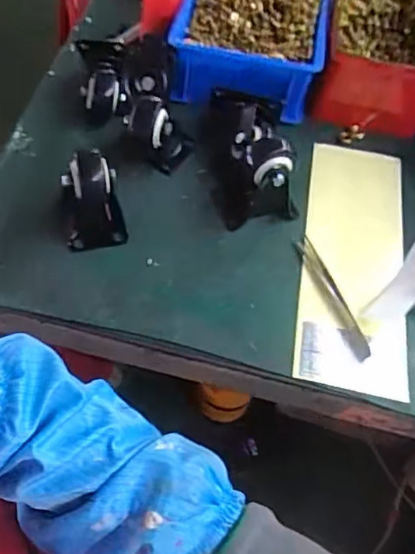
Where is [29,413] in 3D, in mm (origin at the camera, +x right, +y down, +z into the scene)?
(-111, 86, 318)

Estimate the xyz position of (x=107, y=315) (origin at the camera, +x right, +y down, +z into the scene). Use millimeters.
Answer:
(-83, 33, 435)

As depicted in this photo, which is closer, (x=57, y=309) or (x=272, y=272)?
(x=57, y=309)

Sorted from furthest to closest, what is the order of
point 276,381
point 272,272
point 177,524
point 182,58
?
point 182,58, point 272,272, point 276,381, point 177,524

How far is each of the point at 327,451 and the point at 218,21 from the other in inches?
28.56

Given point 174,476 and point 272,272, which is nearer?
point 174,476

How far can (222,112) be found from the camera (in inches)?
22.41

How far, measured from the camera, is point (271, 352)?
1.410 ft

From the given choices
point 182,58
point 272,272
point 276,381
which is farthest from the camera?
point 182,58

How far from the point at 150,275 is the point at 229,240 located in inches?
3.24

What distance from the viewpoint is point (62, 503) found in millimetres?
339

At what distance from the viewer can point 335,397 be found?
0.42m

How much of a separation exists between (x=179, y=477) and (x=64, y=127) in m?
0.38

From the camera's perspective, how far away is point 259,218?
0.52 meters

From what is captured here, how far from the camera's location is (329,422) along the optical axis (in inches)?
33.76

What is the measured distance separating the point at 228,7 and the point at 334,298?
1.136 feet

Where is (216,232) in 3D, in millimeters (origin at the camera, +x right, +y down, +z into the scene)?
(5, -38, 504)

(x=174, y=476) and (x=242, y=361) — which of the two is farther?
(x=242, y=361)

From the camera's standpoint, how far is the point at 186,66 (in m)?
0.57

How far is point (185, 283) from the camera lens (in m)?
0.47

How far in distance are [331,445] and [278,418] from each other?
0.10 m

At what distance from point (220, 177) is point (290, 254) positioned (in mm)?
105

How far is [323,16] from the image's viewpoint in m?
0.62
